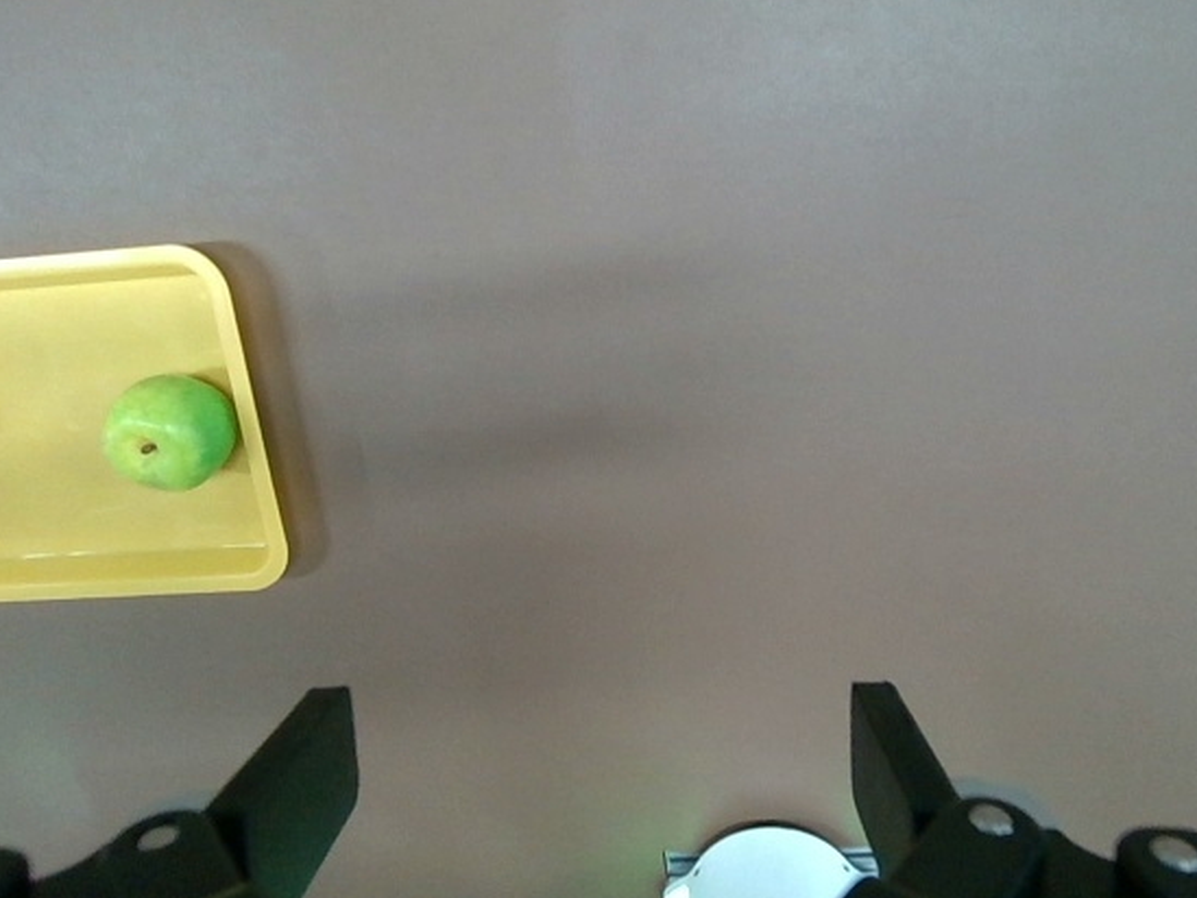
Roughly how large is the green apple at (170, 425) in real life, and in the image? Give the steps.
True size ≈ 7.8 cm
Edge pixels: (170, 375), (170, 489)
Apparent size = 489 - 375 = 114 px
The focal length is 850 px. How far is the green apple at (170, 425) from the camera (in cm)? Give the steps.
Depth = focal length * true size / apparent size = 850 * 7.8 / 114 = 58.2 cm
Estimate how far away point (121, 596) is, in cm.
66.0
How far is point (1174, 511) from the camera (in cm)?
60.1
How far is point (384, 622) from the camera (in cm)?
67.7
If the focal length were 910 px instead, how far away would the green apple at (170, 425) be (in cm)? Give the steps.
Depth = focal length * true size / apparent size = 910 * 7.8 / 114 = 62.3 cm
